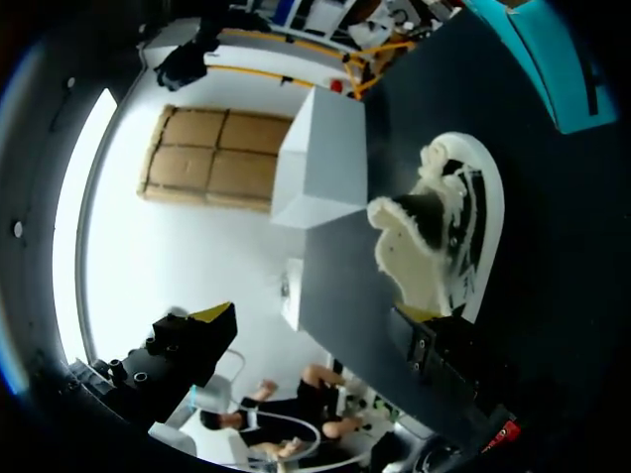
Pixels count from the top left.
Give me the range from the camera to the surface at (336,288). In millimetres, please. Answer in JSON.
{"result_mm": 513}

How far off is the white shoe @ (448,231) from the surface at (336,288)? In millimetres, please. Answer in JSON.
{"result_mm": 390}

I want the one farther from the camera, the white shoe @ (448,231) or the surface at (342,249). Answer in JSON.
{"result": "surface at (342,249)"}

Is the surface at (357,341) in excess of 600 mm from the lens? Answer in JSON.
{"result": false}

distance from camera to the surface at (242,107)? In millimetres, please. Answer in JSON.
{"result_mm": 1511}

distance camera the surface at (317,351)
In millimetres, please. Answer in JSON.
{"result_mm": 1633}

I'd like the distance from the camera to the surface at (298,384). In millimetres, please. Answer in JSON.
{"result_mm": 1578}

